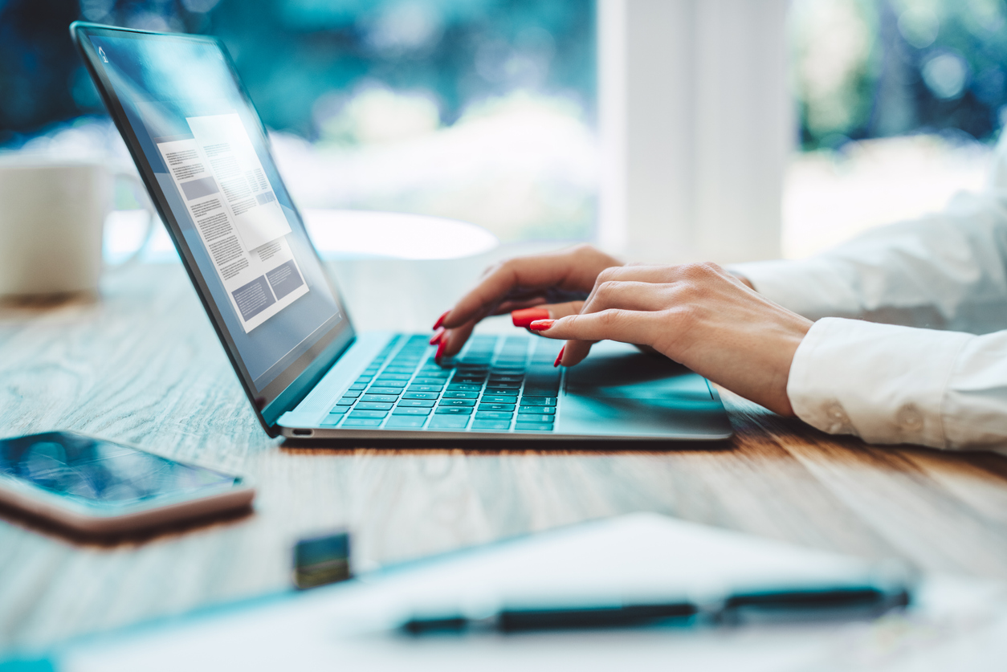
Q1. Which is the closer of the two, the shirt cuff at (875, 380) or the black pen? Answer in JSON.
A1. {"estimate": "black pen"}

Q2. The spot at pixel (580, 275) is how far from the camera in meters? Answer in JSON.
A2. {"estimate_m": 0.604}

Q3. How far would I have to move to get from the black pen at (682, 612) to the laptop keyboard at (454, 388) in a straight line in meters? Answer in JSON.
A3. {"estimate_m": 0.206}

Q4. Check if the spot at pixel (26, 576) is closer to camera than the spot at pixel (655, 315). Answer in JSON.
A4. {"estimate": true}

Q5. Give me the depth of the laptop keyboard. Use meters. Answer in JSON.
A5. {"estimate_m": 0.489}

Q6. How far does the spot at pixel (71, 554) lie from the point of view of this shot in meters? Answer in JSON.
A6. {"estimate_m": 0.342}

